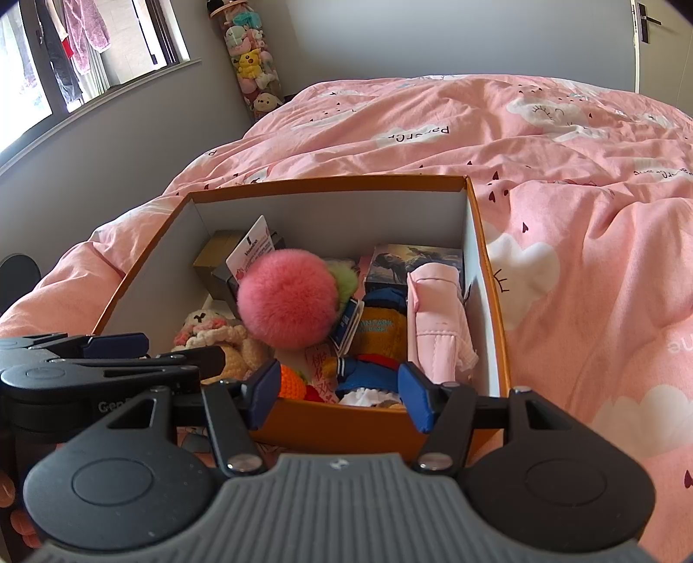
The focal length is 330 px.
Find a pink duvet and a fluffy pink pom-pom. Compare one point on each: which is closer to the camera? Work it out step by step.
Pink duvet: at (581, 174), depth ≈ 37.8 cm
Fluffy pink pom-pom: at (287, 292), depth ≈ 22.9 cm
Comparison: 22.9 < 37.8
Answer: fluffy pink pom-pom
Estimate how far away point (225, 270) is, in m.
0.285
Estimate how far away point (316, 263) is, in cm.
24.4
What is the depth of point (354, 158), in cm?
52.3
